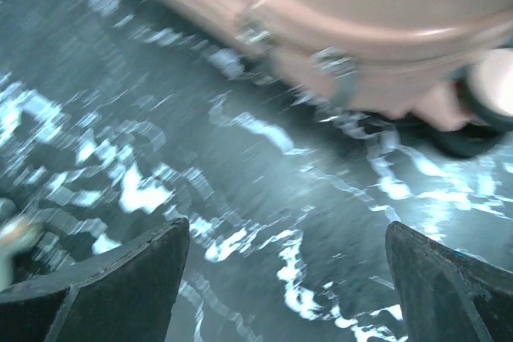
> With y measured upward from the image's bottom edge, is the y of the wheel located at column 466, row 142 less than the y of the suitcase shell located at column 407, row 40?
Yes
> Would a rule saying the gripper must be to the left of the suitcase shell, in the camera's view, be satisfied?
Yes
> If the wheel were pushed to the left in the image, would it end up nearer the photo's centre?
Yes
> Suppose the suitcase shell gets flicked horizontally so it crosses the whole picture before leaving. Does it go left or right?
Left
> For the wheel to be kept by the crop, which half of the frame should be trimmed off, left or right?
Left
